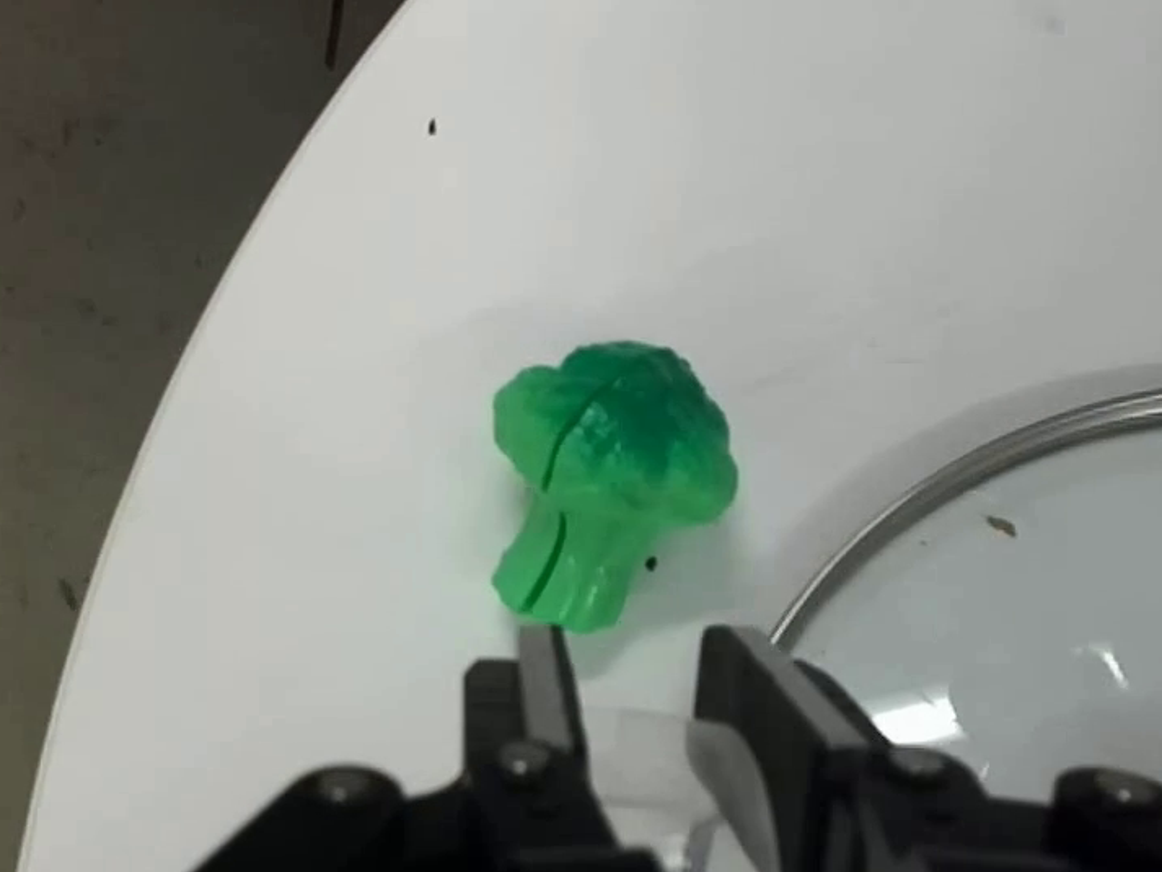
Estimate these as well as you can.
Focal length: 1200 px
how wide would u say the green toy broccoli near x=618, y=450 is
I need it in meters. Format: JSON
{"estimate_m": 0.042}

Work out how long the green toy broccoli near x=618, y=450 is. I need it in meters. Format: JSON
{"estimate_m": 0.059}

